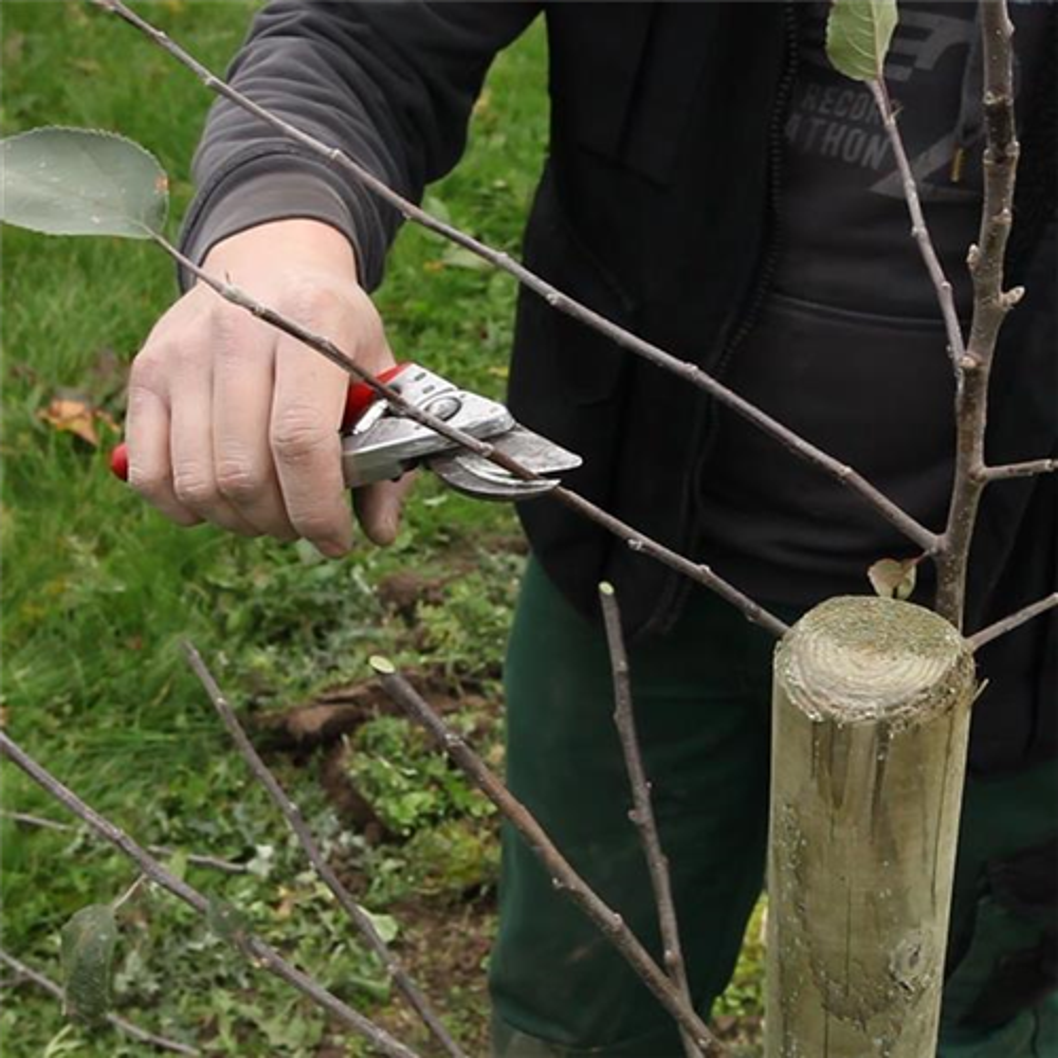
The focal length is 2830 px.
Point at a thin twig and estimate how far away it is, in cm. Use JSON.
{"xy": [481, 449], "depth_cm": 115.2}
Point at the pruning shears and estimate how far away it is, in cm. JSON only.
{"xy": [420, 445], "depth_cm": 128.8}
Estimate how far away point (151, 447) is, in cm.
133.3
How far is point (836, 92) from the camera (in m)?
1.597
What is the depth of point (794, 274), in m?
1.632
